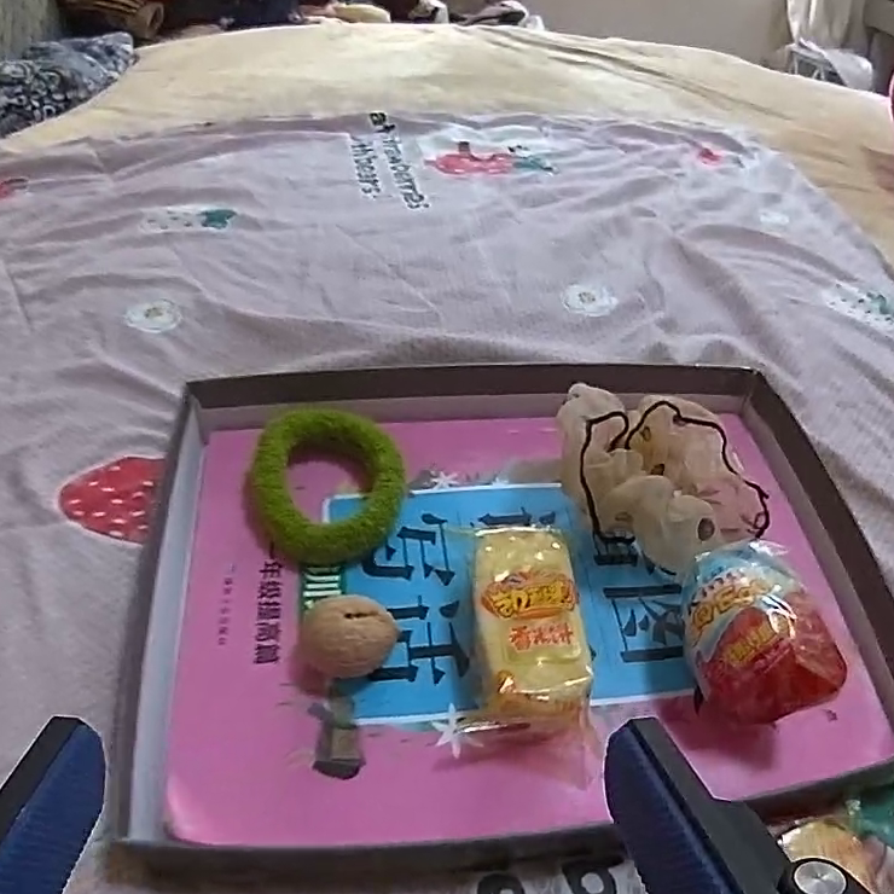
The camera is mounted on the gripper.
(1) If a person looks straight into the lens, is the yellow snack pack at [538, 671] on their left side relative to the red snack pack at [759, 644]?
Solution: No.
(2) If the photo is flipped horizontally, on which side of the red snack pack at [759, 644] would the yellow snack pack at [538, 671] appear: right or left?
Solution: Right.
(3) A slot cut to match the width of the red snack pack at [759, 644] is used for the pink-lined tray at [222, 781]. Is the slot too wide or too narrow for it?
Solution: Too narrow.
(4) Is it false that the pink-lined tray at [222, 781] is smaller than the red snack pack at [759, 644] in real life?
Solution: Yes.
